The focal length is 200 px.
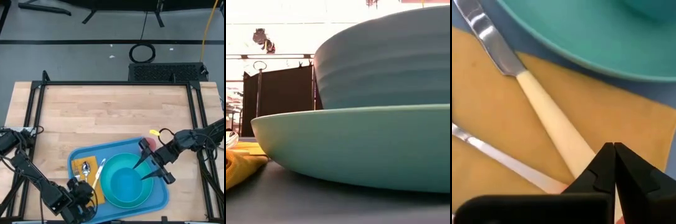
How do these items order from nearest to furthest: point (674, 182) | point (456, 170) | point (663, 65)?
1. point (674, 182)
2. point (456, 170)
3. point (663, 65)

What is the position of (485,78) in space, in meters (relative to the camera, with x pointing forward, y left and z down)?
(0.137, 0.049, -0.021)

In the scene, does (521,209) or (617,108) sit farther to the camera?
(617,108)

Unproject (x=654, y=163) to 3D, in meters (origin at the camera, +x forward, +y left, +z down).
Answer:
(0.129, -0.061, 0.035)

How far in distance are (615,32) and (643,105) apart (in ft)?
0.196

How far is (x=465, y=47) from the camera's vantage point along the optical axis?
0.144 m

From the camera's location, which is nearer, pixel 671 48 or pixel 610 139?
pixel 610 139

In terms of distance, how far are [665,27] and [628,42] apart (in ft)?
0.114

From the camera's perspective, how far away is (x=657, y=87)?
0.151m

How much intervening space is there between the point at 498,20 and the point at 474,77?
49mm

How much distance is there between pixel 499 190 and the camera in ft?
0.392

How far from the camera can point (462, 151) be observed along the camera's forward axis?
12.3 centimetres

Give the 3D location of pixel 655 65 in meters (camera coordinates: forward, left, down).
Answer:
(0.142, -0.067, -0.034)

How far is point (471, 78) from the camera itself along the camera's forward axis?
0.137 metres

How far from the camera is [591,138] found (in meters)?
0.130

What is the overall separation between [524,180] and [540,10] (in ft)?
0.393

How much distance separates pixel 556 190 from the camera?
12.2 centimetres

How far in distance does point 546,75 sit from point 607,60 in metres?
0.044

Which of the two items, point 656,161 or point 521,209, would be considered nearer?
point 521,209

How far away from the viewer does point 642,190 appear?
5.8 centimetres

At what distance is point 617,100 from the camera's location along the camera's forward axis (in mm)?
136

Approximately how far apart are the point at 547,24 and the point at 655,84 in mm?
93

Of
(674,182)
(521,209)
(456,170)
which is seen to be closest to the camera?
(521,209)
